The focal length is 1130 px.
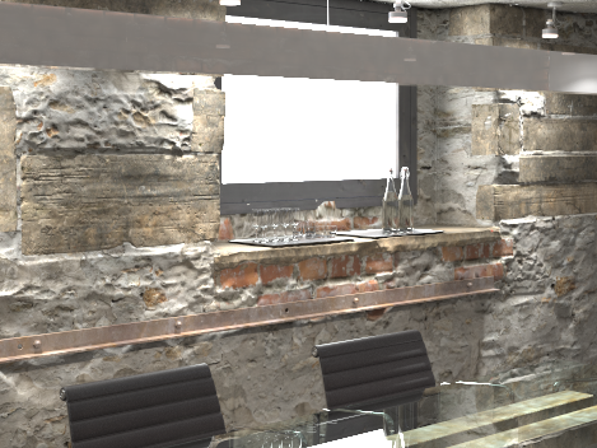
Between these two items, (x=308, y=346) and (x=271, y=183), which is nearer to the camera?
(x=308, y=346)

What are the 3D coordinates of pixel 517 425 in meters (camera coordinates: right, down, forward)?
(0.60, 0.55, 3.09)

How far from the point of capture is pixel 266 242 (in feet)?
15.0

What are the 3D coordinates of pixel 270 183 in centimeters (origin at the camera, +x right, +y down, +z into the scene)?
(-12, -18, 492)

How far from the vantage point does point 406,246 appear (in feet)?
16.2

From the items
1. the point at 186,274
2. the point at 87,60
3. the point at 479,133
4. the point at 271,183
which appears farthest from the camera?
the point at 479,133

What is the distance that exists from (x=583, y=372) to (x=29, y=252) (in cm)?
189

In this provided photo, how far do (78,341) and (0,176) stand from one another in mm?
623

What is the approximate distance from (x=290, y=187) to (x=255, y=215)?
456mm

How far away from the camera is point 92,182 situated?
12.9 feet

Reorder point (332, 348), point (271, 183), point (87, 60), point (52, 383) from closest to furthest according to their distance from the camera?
point (87, 60) → point (332, 348) → point (52, 383) → point (271, 183)

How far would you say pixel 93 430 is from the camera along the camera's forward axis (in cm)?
305

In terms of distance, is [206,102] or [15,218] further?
[206,102]

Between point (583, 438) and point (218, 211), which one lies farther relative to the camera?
point (218, 211)

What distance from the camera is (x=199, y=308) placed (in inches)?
167

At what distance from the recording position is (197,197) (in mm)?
4224

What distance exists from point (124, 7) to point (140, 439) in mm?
1604

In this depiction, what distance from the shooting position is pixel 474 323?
5.31m

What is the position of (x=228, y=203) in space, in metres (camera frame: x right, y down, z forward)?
(-0.29, -0.09, 4.78)

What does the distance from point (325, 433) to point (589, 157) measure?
10.8 ft

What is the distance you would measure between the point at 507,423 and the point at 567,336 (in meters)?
2.79

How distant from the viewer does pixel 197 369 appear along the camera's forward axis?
3.32 meters

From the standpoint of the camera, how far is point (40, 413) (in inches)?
152
